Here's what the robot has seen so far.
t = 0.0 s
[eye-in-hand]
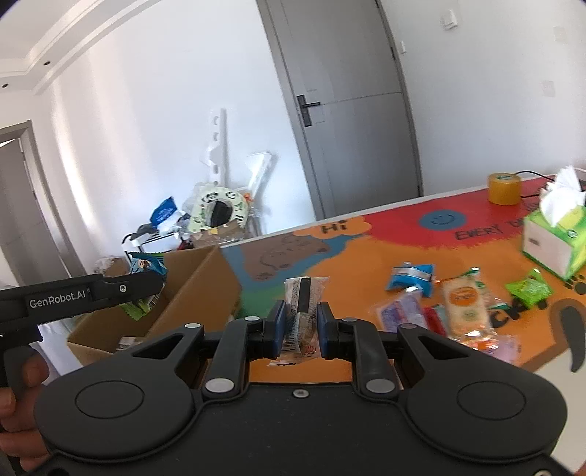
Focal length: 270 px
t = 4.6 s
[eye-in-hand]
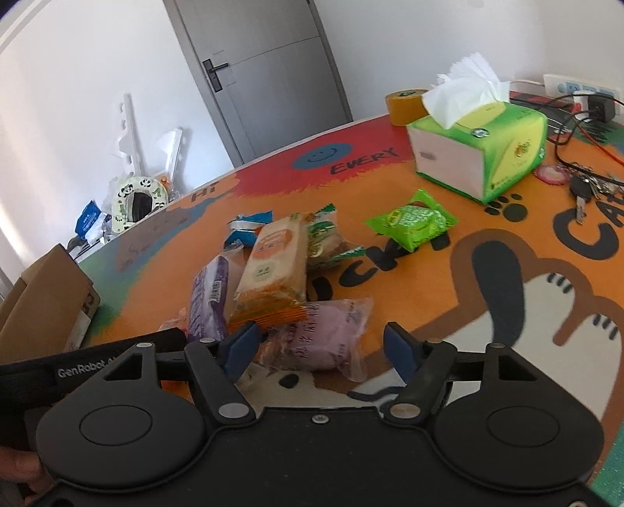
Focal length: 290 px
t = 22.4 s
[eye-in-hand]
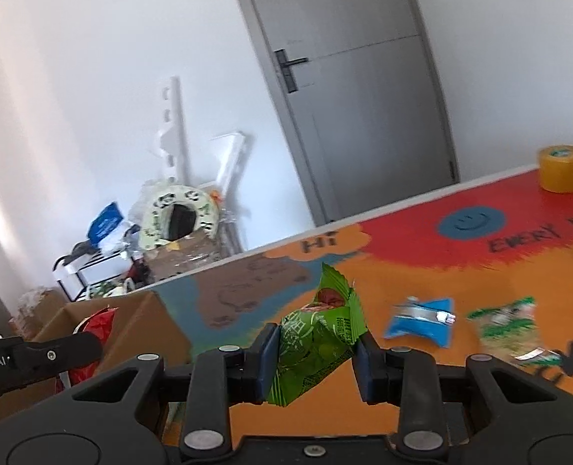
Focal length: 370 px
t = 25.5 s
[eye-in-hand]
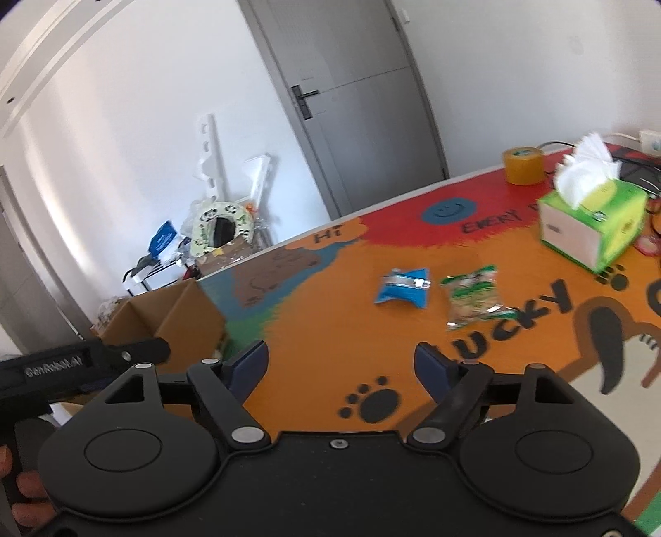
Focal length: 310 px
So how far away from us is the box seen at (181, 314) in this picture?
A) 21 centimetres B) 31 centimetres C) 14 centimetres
B) 31 centimetres
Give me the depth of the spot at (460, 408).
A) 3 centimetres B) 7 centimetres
B) 7 centimetres
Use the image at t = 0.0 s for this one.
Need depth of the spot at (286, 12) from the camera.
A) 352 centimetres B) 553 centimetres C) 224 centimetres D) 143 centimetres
D) 143 centimetres
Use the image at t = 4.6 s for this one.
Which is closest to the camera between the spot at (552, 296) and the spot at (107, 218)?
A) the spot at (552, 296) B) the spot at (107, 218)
A) the spot at (552, 296)
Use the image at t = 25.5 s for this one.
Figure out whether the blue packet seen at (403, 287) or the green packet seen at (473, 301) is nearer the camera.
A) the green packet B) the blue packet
A) the green packet
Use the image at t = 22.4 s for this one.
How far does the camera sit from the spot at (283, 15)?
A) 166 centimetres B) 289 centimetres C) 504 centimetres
A) 166 centimetres
